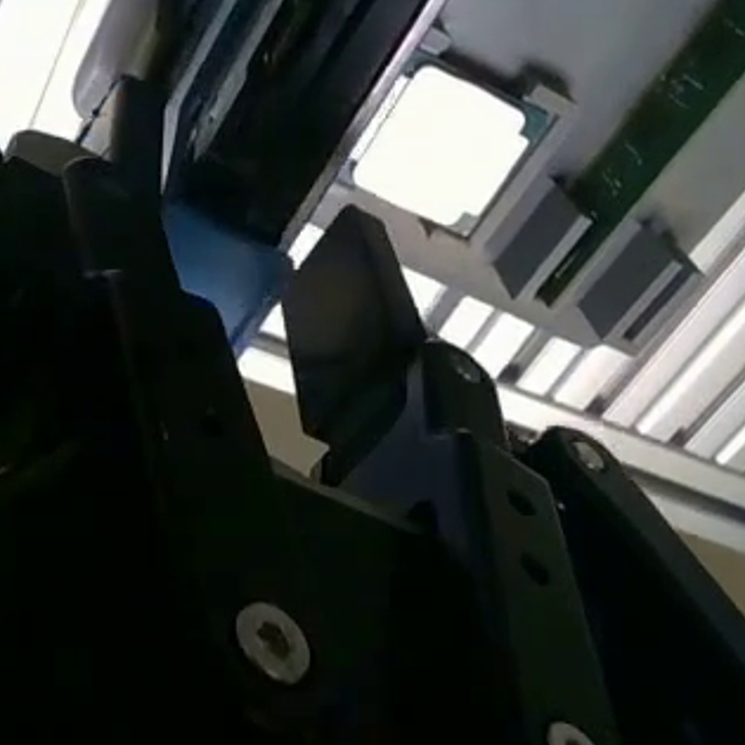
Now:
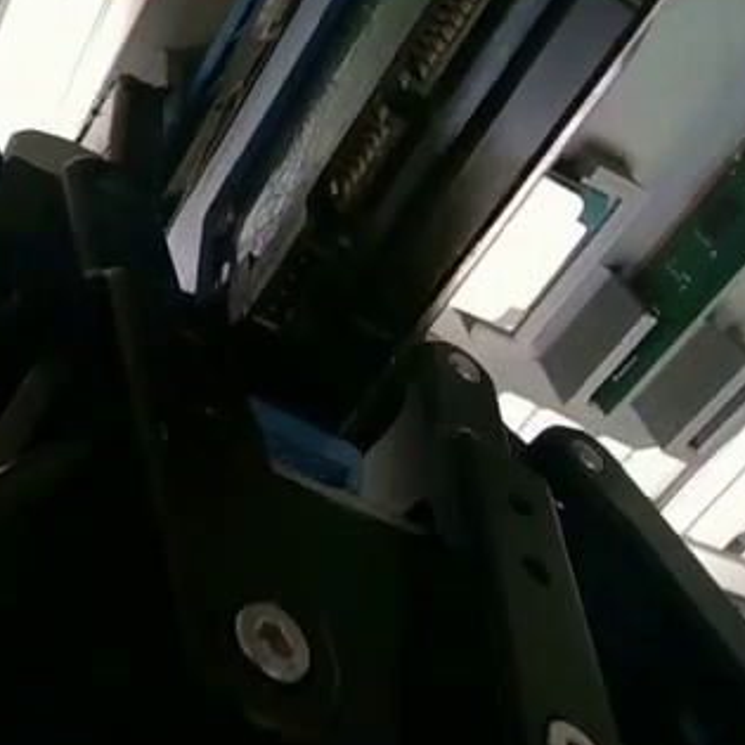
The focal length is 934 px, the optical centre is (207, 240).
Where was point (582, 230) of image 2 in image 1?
[525, 143]
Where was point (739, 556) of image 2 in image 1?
[681, 448]
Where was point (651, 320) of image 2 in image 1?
[587, 221]
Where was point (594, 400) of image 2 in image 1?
[539, 296]
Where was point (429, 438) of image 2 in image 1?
on the gripper
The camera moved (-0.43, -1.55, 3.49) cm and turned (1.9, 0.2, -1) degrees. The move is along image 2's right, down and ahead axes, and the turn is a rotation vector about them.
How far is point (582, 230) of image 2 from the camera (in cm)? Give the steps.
Same point in image 1: (525, 143)
Lens distortion: small
Without the rotation = (525, 143) rotated by (-1.9, -0.2, 1) degrees = (522, 180)
Disparity in x = 522 - 582 = -60 px
Pixels from centre = 522 - 207 = 315 px
Depth = (focal length * move right - pixels from centre * move ahead) / disparity = (934 * (-0.43) - 315 * 3.49) / (-60) = (-401.62 - 1099.35) / (-60) = -1500.97 / (-60) = 25.0 cm
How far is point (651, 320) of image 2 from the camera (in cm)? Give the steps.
Same point in image 1: (587, 221)
Lens distortion: small
Without the rotation = (587, 221) rotated by (-1.9, -0.2, 1) degrees = (583, 259)
Disparity in x = 583 - 651 = -68 px
Pixels from centre = 583 - 207 = 376 px
Depth = (focal length * move right - pixels from centre * move ahead) / disparity = (934 * (-0.43) - 376 * 3.49) / (-68) = (-401.62 - 1312.24) / (-68) = -1713.86 / (-68) = 25.2 cm
